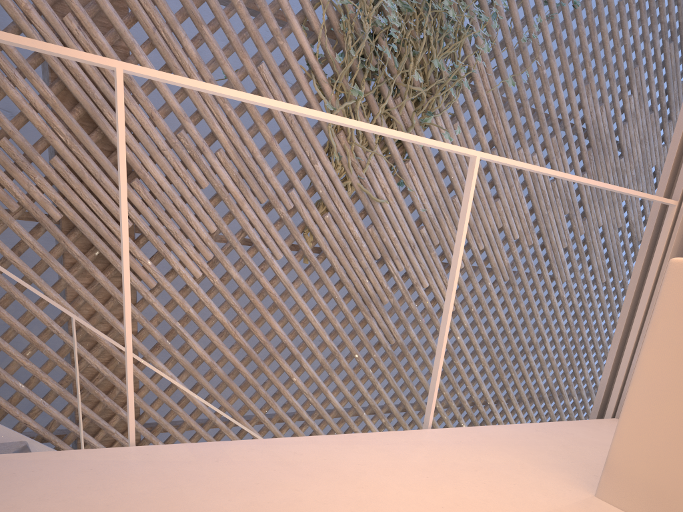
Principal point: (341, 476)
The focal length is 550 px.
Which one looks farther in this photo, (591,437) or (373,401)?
(373,401)

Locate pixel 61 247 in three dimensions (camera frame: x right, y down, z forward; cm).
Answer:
(-96, -78, 188)

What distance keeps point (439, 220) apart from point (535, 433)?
1.90 m

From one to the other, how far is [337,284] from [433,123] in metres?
0.77

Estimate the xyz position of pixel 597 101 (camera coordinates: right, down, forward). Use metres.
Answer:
(1.37, -2.01, 2.94)

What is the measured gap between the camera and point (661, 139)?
11.0 ft

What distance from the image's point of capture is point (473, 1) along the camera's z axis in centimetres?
222

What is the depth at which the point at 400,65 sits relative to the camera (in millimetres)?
2237

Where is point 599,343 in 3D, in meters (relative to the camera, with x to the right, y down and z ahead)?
(1.84, -0.95, 3.92)

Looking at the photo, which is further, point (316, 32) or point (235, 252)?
point (235, 252)

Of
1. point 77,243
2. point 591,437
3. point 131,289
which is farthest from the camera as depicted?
point 131,289

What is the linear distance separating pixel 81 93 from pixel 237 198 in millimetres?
581

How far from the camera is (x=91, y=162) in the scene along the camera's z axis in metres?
1.79

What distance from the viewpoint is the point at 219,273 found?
3.58 meters

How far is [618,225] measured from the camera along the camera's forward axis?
3.45 metres

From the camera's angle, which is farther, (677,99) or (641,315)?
(677,99)

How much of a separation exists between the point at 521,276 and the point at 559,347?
659mm

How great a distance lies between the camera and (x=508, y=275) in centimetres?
308

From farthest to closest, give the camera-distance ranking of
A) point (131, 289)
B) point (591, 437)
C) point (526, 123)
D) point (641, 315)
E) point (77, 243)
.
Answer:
point (526, 123) → point (131, 289) → point (77, 243) → point (641, 315) → point (591, 437)

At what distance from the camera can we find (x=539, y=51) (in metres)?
2.61

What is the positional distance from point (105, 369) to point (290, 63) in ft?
4.32

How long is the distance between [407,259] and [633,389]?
2077mm

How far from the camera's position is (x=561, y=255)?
325 cm
